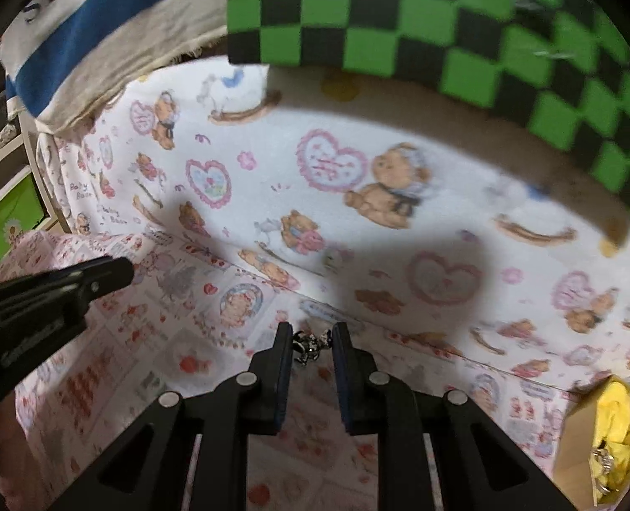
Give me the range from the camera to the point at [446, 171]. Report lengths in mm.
79
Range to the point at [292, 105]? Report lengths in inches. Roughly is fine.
3
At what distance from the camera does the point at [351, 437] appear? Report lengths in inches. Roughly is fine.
4
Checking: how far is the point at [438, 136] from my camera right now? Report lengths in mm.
73
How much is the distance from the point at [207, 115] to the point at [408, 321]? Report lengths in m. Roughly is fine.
0.15
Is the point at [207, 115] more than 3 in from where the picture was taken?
yes
